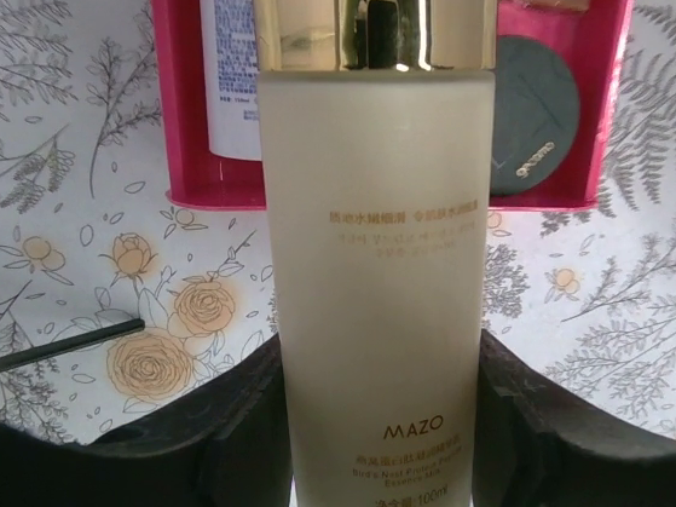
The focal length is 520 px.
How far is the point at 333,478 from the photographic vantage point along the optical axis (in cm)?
10.5

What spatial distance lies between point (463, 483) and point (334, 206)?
0.07 metres

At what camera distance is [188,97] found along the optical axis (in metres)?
0.19

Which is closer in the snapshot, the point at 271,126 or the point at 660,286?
the point at 271,126

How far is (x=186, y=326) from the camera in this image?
0.841ft

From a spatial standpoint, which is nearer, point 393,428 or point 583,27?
point 393,428

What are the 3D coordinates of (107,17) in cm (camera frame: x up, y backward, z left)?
(9.2, -21.8, 9.0)

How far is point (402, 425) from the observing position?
9.8 cm

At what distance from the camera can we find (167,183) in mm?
237

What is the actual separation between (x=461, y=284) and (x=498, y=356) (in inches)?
1.04

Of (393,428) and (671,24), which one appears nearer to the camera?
(393,428)

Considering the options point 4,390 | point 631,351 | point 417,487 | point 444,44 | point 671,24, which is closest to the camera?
point 444,44

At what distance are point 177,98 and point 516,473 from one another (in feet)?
0.54

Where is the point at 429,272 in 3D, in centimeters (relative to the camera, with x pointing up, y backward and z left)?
(-0.3, -9.0, -1.6)

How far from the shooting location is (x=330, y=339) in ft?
0.31

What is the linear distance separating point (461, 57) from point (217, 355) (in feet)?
0.69

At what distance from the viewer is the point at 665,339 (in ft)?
0.91

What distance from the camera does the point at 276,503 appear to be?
0.10m

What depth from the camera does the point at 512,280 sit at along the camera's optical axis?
0.26 m

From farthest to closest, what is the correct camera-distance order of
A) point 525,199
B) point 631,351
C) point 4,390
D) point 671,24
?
point 631,351, point 4,390, point 671,24, point 525,199

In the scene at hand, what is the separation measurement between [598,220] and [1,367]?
0.28 metres

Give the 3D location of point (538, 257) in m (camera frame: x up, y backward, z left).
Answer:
(-0.002, -0.259, -0.104)

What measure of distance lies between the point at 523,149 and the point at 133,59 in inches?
6.36
